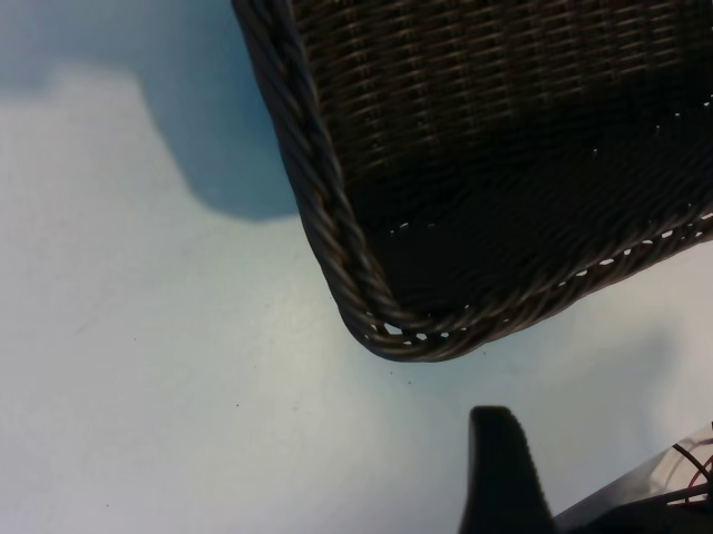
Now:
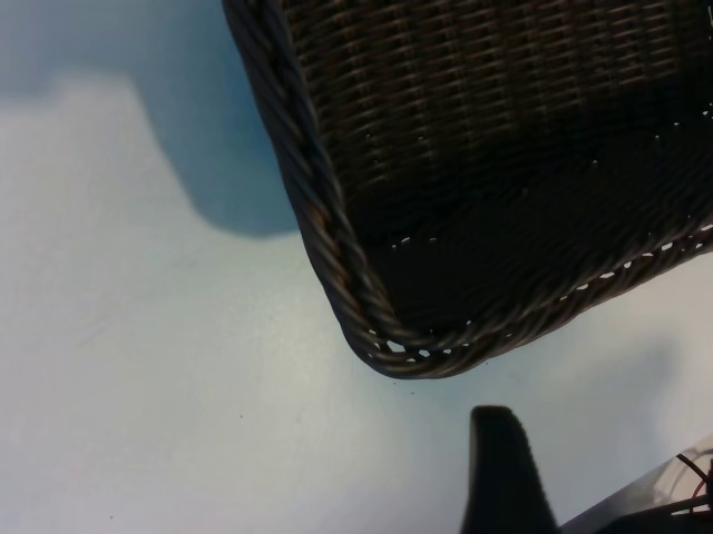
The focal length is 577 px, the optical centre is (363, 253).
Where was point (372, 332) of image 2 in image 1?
[369, 314]
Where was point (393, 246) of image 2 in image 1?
[391, 231]
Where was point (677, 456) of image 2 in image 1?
[673, 446]
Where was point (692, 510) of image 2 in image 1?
[688, 499]
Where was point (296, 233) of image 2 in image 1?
[295, 212]
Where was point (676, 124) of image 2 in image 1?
[677, 114]
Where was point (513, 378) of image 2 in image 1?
[509, 367]
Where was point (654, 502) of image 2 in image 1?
[650, 492]
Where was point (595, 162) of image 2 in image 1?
[595, 151]
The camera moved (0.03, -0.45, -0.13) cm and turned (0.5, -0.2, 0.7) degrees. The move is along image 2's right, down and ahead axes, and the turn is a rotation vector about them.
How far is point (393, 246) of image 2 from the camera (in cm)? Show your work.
Same point in image 1: (391, 231)
Lens distortion: small
Without the rotation = (391, 231) rotated by (-0.5, 0.2, -0.7) degrees = (393, 236)
Shift in y = 236 - 246 = -10 px
Pixels from centre = 236 - 253 = -17 px
Depth = (focal length * move down - pixels from centre * move ahead) / shift = (577 * (-0.45) - (-17) * (-0.13)) / (-10) = (-259.65 - 2.21) / (-10) = -261.86 / (-10) = 26.2 cm
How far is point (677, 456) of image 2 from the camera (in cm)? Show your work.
Same point in image 1: (673, 446)
Lens distortion: small
Without the rotation = (673, 446) rotated by (-0.5, 0.2, -0.7) degrees = (679, 448)
Shift in y = 448 - 456 = -8 px, too small to triangulate
Estimated depth: about 38.6 cm
